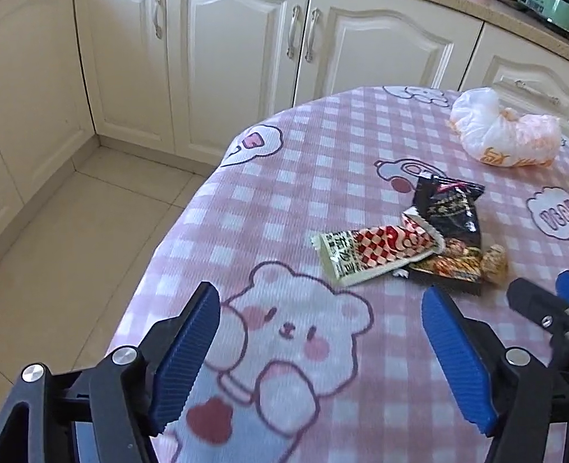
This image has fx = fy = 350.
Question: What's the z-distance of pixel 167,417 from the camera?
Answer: 3.0 in

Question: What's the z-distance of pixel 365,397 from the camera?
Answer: 5.7 in

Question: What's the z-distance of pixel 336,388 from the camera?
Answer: 5.8 in

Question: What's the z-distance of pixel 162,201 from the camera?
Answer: 45.5 in

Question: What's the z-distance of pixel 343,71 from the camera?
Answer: 31.0 in

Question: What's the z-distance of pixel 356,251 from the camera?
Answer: 7.5 in

